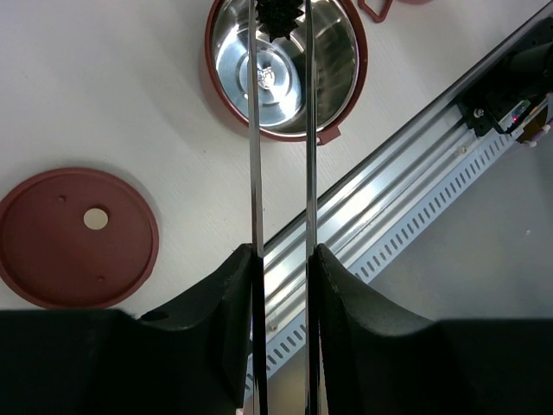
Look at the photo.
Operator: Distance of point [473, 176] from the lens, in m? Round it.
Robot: 0.49 m.
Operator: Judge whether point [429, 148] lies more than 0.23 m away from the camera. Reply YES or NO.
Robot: YES.
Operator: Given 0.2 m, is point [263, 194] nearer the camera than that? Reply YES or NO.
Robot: NO.
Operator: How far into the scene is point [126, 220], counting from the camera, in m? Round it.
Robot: 0.34 m.
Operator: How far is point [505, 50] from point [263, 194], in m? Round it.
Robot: 0.40 m.
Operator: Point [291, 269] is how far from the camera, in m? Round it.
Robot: 0.41 m.
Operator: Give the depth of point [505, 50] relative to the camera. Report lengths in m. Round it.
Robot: 0.47 m.
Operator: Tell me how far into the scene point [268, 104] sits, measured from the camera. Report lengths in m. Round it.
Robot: 0.37 m.
